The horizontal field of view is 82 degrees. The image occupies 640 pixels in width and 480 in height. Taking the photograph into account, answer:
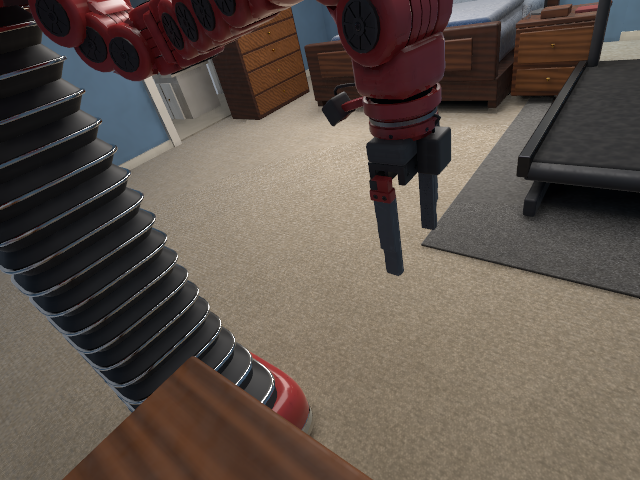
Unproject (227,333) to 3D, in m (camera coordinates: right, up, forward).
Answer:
(-0.302, -0.305, 1.204)

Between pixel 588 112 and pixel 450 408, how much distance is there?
1.945 m

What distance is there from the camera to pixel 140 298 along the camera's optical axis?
3.184 feet

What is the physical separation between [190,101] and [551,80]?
4258 millimetres

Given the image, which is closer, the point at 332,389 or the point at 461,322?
the point at 332,389

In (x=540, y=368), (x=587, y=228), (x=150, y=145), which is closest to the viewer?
(x=540, y=368)

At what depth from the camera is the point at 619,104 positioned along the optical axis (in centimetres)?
214.9

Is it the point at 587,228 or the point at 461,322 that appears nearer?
the point at 461,322

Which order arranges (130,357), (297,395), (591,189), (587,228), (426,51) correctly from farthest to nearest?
(591,189), (587,228), (297,395), (130,357), (426,51)

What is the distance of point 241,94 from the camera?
442.1 centimetres

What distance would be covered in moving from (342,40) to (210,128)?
475.8 centimetres

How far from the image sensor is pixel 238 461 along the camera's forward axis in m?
0.497

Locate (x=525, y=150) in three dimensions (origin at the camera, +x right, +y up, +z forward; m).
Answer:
(1.045, 0.455, 1.876)

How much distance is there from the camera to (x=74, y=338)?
93.4cm

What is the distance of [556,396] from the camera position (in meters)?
1.224

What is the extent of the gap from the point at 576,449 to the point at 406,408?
500 mm

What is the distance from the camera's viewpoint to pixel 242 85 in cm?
432.1

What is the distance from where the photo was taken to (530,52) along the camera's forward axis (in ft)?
9.557

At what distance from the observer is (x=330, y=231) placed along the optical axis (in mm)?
2273

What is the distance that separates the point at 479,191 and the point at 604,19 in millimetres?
1598

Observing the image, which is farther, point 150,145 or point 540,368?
point 150,145

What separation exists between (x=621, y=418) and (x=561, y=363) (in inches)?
8.61

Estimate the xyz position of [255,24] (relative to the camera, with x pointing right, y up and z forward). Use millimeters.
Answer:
(-77, 256, 439)
